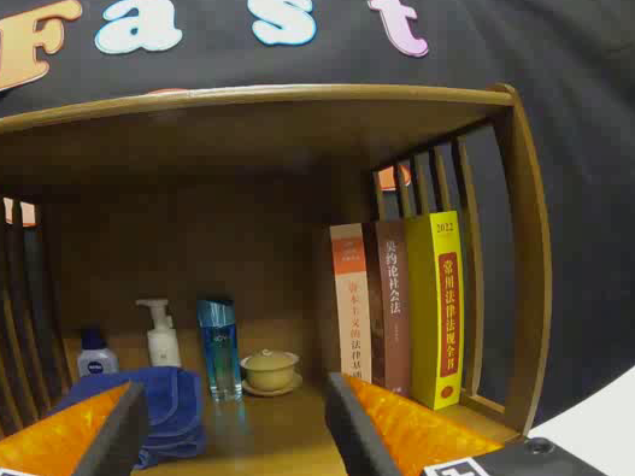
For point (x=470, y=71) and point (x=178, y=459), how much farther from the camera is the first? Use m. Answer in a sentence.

The additional distance from the camera to point (x=470, y=71), beyond point (x=178, y=459), is 0.751 m.

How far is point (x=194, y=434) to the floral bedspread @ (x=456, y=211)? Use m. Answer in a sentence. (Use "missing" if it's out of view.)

missing

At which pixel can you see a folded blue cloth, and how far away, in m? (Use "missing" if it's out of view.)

(x=171, y=405), 0.383 m

